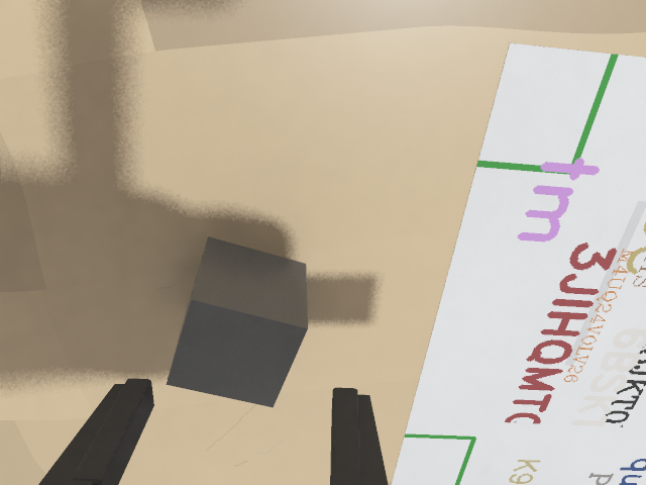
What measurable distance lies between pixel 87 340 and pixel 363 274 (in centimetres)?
8.2

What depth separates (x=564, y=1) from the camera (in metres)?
0.117

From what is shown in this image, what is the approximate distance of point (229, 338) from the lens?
12.7cm

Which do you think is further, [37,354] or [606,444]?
[606,444]

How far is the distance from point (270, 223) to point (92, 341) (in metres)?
0.065

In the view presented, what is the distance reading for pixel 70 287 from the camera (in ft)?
0.491

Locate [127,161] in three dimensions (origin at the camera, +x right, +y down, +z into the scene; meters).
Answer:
(-0.047, -0.019, 0.132)

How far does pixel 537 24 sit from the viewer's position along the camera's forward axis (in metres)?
0.119

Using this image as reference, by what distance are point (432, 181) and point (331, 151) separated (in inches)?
1.05

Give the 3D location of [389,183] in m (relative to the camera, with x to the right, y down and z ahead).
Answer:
(0.016, -0.015, 0.138)

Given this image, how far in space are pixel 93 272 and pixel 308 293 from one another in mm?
58

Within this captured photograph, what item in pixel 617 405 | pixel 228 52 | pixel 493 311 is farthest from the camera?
pixel 617 405

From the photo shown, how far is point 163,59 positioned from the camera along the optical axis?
0.393 ft

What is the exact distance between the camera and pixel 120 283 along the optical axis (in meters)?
0.150

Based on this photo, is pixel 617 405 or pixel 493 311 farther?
pixel 617 405

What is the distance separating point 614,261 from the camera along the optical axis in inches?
6.01

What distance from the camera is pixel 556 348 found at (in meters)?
0.169

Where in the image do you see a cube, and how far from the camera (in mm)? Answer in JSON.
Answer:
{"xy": [241, 324], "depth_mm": 125}
